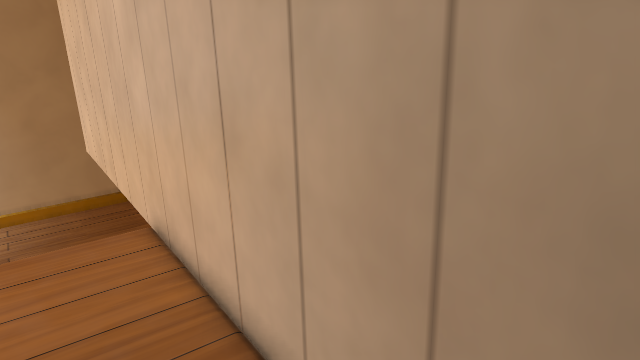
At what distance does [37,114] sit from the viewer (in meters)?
3.14

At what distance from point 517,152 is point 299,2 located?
0.552 ft

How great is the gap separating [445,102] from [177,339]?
39.6cm

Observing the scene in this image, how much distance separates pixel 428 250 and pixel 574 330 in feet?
0.24

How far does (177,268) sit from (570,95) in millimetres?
562

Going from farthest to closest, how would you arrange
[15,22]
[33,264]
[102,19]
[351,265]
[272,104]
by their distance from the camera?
[15,22] > [102,19] > [33,264] > [272,104] > [351,265]

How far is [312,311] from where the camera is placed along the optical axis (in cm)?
33.9

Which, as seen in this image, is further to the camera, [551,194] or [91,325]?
[91,325]

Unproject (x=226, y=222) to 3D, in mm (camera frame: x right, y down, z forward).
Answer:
(-98, 45, 457)

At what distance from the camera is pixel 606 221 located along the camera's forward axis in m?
0.15

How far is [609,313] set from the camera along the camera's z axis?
0.509ft

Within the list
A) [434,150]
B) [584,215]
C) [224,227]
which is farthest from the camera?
[224,227]

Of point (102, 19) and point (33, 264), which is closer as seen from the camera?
point (33, 264)

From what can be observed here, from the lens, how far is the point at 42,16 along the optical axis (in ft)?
9.91

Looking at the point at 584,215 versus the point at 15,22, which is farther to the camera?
the point at 15,22

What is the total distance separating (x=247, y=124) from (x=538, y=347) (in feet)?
0.88

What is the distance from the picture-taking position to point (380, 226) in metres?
0.25

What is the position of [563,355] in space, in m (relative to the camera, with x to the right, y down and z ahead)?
(0.097, 0.070, 0.173)

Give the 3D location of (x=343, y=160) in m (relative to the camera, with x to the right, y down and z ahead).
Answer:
(0.014, -0.012, 0.267)

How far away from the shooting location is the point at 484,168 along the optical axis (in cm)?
18.6

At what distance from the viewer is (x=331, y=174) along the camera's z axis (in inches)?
11.05

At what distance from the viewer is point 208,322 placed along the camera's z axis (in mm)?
489

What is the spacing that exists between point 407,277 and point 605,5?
156mm
